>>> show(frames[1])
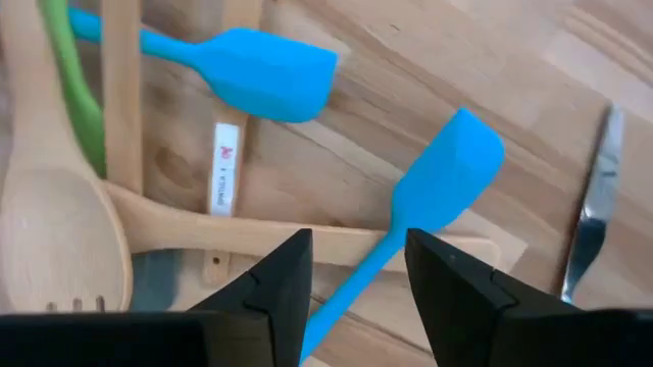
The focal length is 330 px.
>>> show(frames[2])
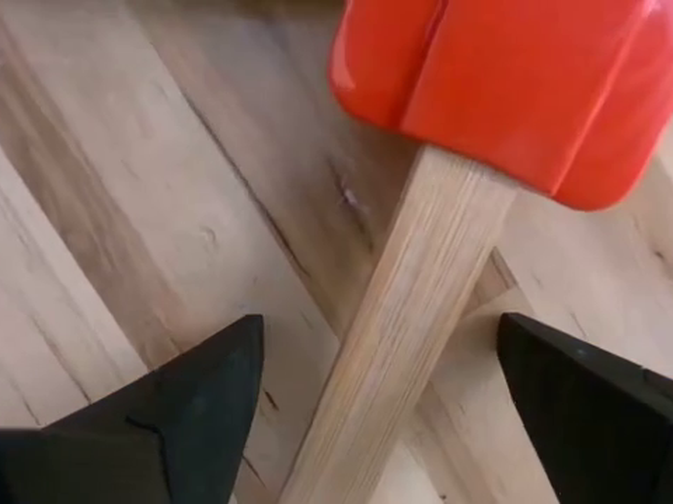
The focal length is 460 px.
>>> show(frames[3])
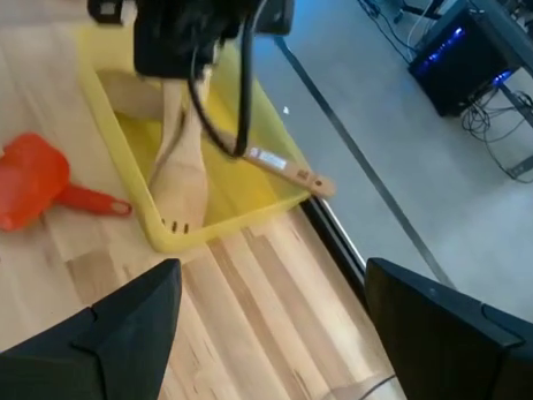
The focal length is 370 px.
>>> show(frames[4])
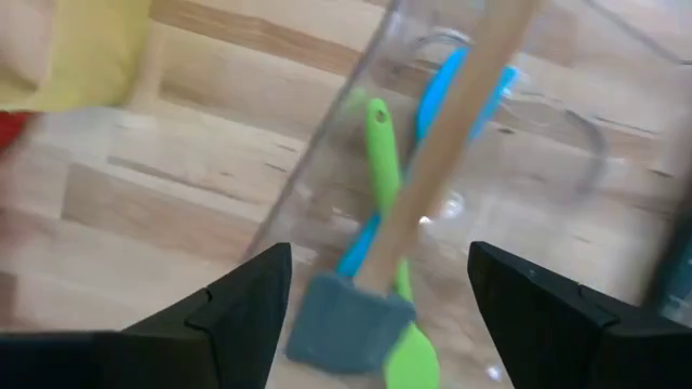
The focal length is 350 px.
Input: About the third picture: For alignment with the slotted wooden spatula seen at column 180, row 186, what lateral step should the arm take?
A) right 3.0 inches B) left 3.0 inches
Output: B
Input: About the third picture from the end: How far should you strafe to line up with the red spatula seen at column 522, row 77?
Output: Right 0.5 inches.
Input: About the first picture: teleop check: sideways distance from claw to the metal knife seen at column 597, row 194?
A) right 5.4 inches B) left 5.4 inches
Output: A
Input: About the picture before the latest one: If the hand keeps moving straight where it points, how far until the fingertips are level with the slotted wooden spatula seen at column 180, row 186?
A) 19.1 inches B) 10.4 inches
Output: B
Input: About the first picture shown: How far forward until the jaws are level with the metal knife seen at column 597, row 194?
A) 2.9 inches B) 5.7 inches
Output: A
